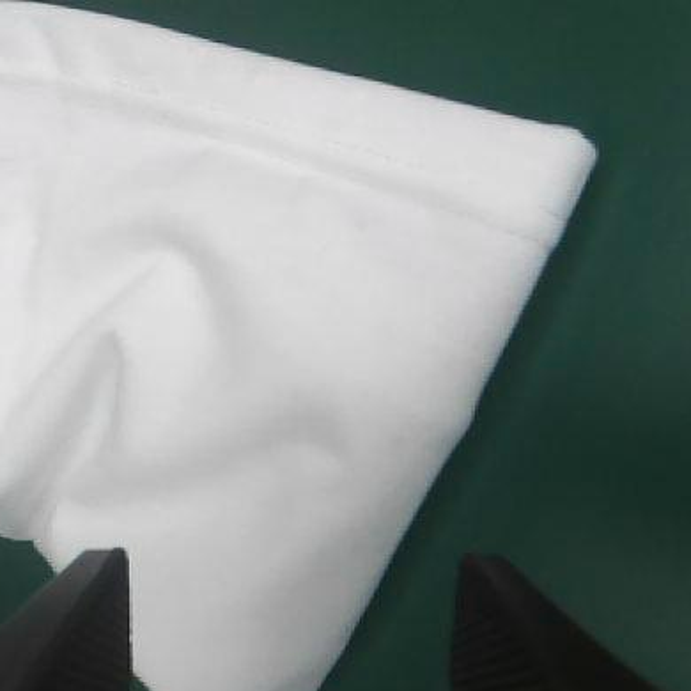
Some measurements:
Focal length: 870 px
The lateral and vertical move bringing the gripper in line with the cloth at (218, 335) is 0.7 in left and 0.2 in up.
The along-axis distance from the fingertips to the cloth works out to 4.4 in.
